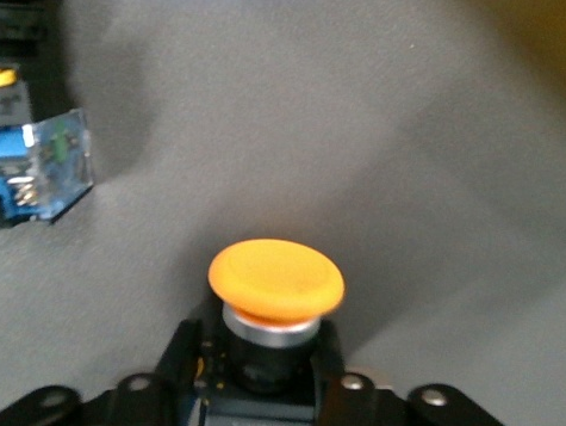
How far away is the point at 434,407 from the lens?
0.107m

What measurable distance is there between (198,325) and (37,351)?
0.056m

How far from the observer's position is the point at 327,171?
147 millimetres

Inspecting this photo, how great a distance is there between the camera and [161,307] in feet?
0.514

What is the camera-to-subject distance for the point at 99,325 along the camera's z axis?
0.514ft

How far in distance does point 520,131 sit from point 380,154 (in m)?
0.047

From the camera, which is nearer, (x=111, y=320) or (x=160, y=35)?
(x=160, y=35)

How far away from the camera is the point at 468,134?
14.8cm

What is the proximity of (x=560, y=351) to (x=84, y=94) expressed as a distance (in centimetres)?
19.1

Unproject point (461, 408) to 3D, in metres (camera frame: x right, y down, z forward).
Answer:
(0.041, 0.044, 0.107)

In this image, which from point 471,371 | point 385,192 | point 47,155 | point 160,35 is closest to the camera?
point 47,155

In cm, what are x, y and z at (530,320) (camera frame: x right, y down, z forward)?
(9.1, 3.9, 17.2)

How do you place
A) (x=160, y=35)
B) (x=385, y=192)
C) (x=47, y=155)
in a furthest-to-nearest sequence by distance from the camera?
(x=385, y=192) > (x=160, y=35) > (x=47, y=155)

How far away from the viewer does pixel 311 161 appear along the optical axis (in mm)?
146

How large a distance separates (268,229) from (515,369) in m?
0.111

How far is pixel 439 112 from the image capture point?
0.145 metres

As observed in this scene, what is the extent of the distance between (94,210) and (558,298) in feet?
0.542

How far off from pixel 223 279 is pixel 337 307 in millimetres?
49

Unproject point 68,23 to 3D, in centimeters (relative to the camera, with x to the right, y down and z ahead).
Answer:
(-6.1, -5.4, 12.7)

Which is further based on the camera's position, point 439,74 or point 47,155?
point 439,74

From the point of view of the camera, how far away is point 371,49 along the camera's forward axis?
137 millimetres

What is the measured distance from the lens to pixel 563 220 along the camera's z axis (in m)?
0.160

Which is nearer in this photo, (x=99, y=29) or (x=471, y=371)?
(x=99, y=29)
